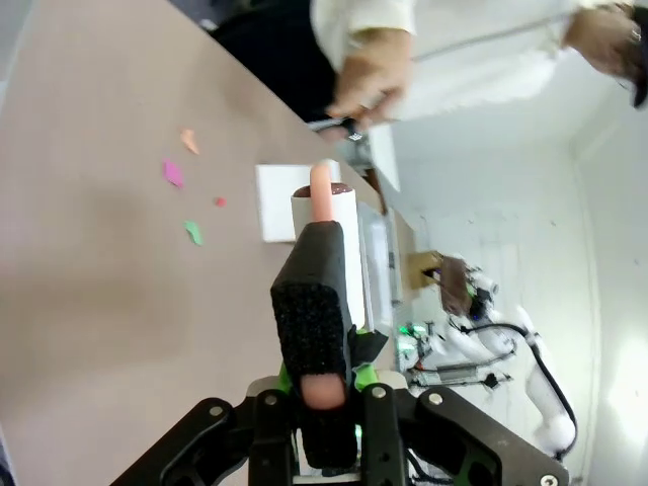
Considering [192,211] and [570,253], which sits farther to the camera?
[570,253]

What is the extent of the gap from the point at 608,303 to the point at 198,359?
13.246 ft

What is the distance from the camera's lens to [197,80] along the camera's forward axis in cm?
36.2

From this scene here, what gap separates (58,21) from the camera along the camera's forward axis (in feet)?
0.592

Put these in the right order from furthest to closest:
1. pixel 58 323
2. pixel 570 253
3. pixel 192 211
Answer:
pixel 570 253, pixel 192 211, pixel 58 323

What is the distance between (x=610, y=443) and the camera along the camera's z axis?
8.786ft

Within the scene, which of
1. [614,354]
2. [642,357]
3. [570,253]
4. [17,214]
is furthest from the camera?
[570,253]

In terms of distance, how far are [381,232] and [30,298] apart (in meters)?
1.062

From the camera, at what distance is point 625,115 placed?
214.9cm

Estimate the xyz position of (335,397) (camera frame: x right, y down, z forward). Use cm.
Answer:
(0.2, 4.1, 10.5)

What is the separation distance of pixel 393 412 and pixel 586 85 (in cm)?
357.1

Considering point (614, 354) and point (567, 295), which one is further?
point (567, 295)

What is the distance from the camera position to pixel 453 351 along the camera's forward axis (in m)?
2.258

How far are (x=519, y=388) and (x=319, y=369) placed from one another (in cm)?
431.0

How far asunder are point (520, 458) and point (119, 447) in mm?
271

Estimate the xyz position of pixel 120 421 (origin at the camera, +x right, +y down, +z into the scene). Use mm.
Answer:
(-159, 122, 229)

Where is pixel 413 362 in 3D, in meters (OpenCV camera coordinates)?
(0.555, 0.678, 2.346)

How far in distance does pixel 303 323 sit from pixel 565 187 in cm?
447.0

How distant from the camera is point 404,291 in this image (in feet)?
8.313

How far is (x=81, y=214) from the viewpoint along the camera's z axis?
221 mm

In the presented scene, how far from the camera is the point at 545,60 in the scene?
615mm

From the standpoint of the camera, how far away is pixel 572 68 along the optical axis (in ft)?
7.368

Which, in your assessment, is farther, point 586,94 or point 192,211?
point 586,94
